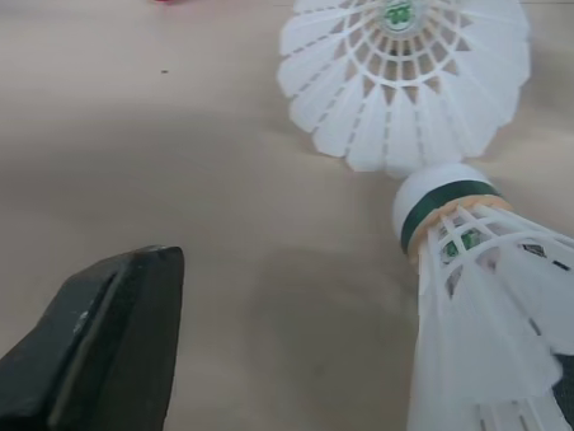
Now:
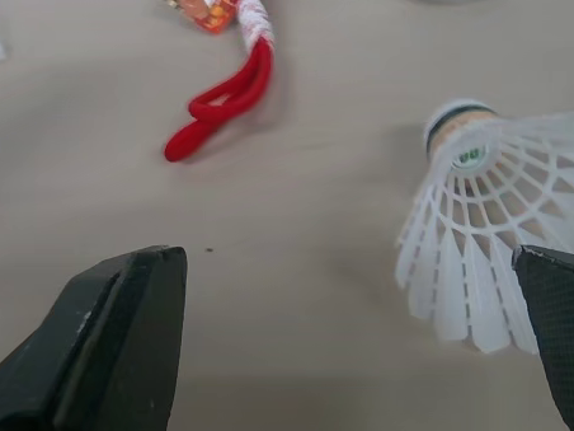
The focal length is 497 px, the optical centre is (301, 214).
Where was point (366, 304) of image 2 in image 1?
[272, 122]
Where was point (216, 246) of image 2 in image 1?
[173, 71]
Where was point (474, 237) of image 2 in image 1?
[382, 86]
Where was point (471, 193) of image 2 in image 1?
[395, 53]
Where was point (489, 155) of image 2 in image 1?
[427, 27]
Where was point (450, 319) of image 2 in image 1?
[334, 142]
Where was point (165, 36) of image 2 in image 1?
out of view
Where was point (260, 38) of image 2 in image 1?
out of view
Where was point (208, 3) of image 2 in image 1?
out of view
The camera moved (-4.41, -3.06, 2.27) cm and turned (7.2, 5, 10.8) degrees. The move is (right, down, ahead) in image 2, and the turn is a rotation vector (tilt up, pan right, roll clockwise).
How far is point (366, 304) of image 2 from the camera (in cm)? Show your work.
Same point in image 1: (272, 122)
Lens distortion: small
Corrected for the turn = (272, 122) rotated by (-7.2, -5, -10.8) degrees = (218, 196)
Disparity in x = 218 - 366 = -148 px
Pixels from centre = 218 - 301 = -83 px
Depth = (focal length * move right - pixels from centre * move ahead) / disparity = (497 * (-4.41) - (-83) * 2.27) / (-148) = (-2191.77 - (-188.41)) / (-148) = -2003.36 / (-148) = 13.5 cm
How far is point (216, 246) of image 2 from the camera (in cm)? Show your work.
Same point in image 1: (173, 71)
Lens distortion: small
Corrected for the turn = (173, 71) rotated by (-7.2, -5, -10.8) degrees = (111, 164)
Disparity in x = 111 - 216 = -105 px
Pixels from centre = 111 - 301 = -190 px
Depth = (focal length * move right - pixels from centre * move ahead) / disparity = (497 * (-4.41) - (-190) * 2.27) / (-105) = (-2191.77 - (-431.3)) / (-105) = -1760.47 / (-105) = 16.8 cm
